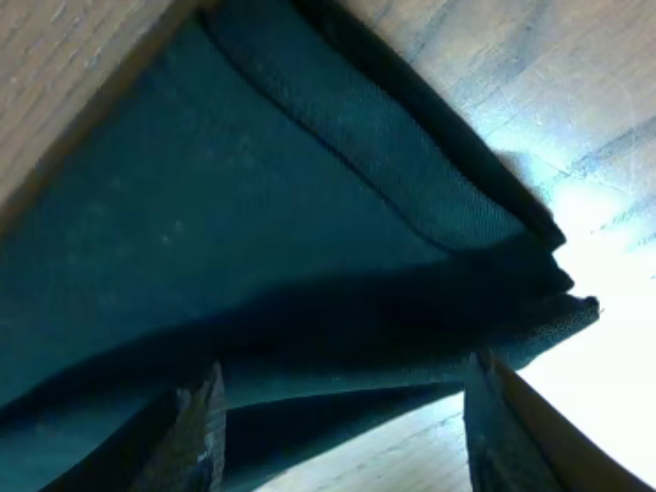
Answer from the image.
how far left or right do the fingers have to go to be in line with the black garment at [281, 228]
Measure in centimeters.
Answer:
1.8 cm left
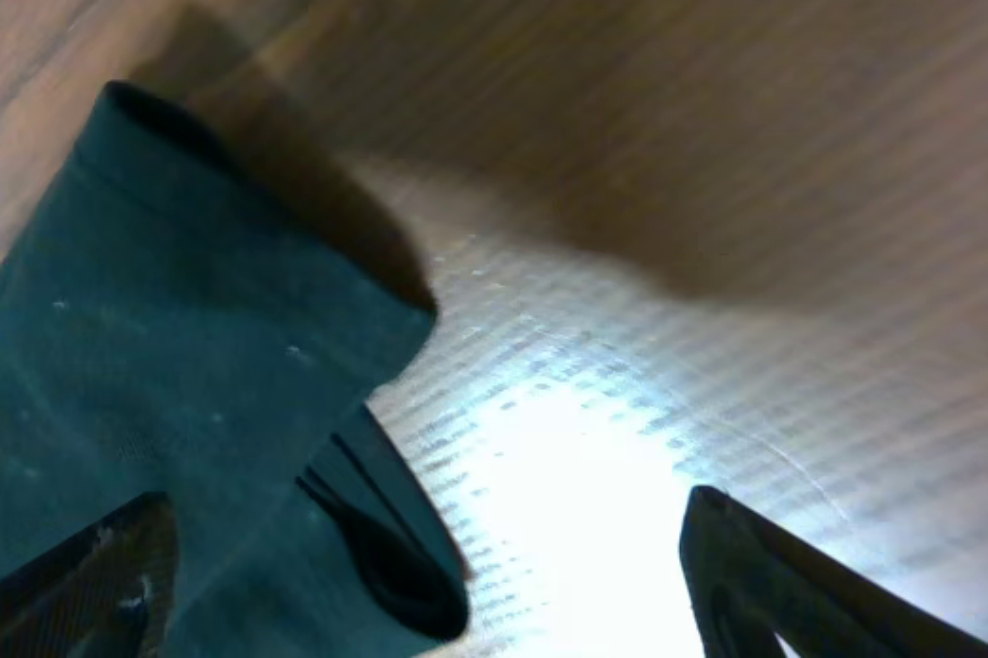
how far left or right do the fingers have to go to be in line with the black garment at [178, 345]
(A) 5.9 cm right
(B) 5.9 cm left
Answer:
B
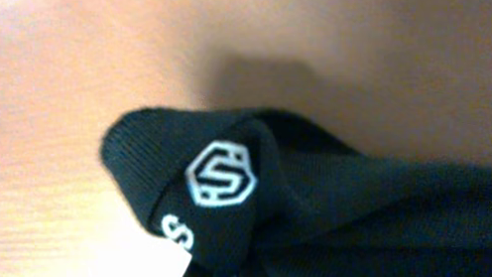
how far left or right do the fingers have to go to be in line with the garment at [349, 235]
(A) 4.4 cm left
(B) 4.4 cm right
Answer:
B
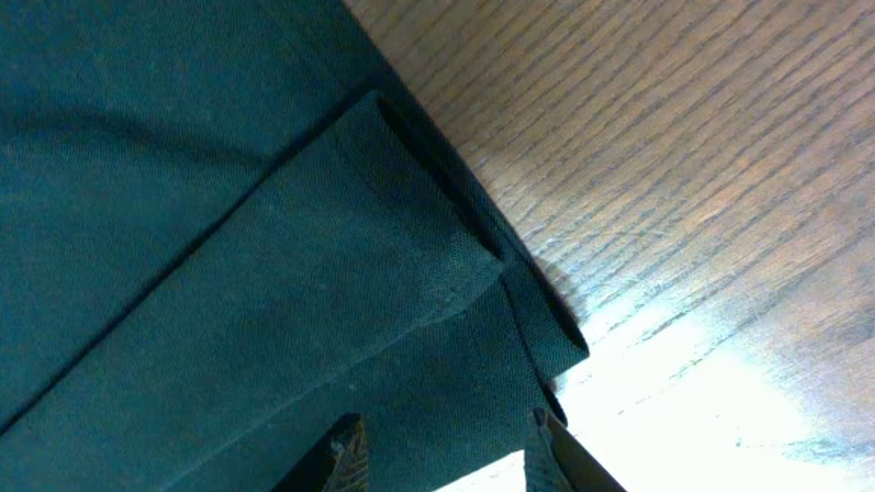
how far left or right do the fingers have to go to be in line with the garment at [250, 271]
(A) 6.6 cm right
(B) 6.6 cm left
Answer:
B
